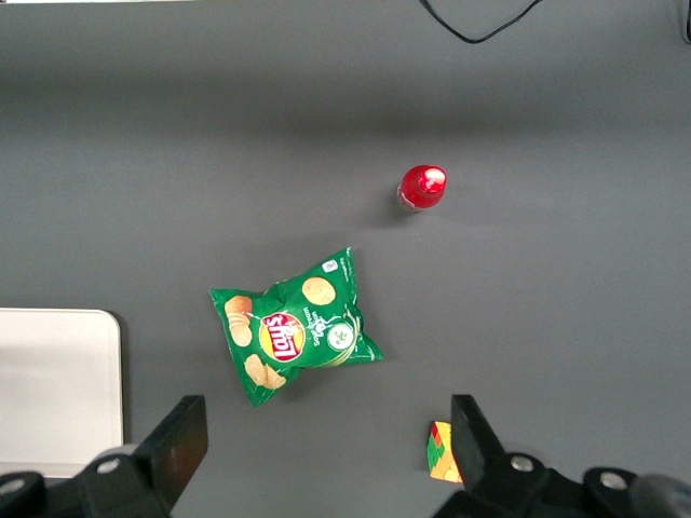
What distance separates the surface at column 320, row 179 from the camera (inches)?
I'd say 23.1in.
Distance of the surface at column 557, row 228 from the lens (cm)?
About 58.3cm from the camera.
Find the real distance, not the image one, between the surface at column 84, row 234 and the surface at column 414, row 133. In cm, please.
About 47.4cm, straight-line.
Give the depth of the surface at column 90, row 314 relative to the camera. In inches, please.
Depth: 23.5in.
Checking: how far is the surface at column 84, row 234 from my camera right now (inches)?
It's 23.5in away.
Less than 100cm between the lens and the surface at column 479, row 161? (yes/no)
yes
